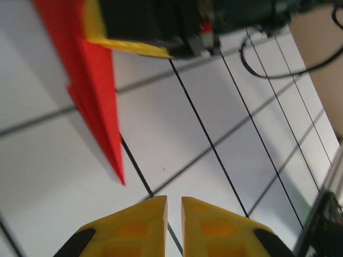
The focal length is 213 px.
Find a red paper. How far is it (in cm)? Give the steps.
Location: (99, 91)
Edges: (70, 96), (114, 79)
Span in pixels = √((114 − 70)² + (96 − 79)²) = 47 px
Physical span ≈ 4.1 cm
Distance = focal length × physical span ÷ span in pixels = 213 × 4.1 ÷ 47 = 18.6 cm
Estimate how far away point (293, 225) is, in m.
0.320
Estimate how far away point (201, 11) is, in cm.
11.9
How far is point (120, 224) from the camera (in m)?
0.071
